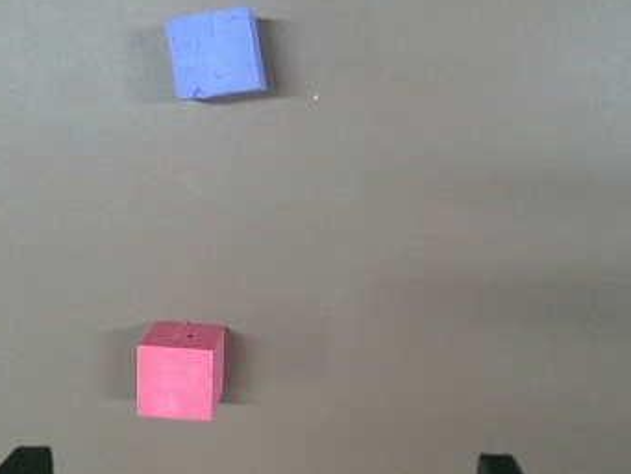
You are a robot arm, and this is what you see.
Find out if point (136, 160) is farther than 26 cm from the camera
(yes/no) yes
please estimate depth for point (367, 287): Point (367, 287) has a depth from the camera of 60.6 cm.
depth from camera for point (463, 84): The distance between the camera and point (463, 84) comes out to 57.4 cm.
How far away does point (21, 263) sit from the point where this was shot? The distance from the camera to point (21, 263) is 60.8 cm.
